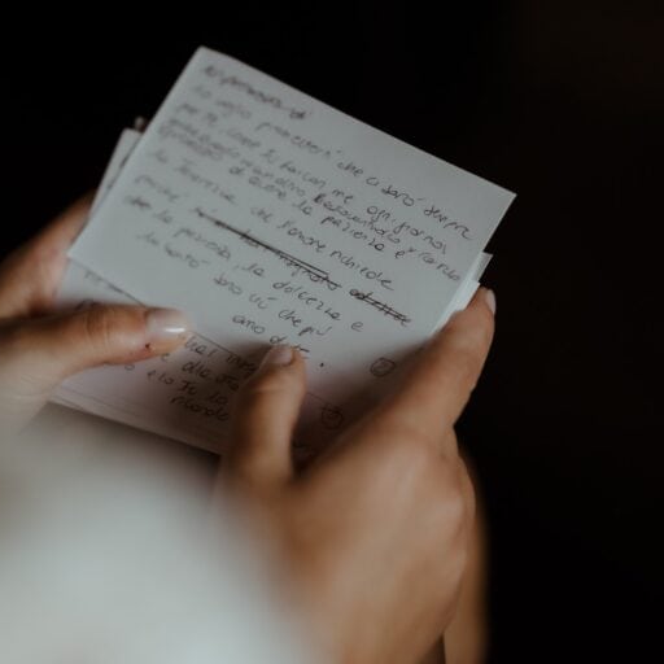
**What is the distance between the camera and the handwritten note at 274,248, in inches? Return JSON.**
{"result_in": 19.4}

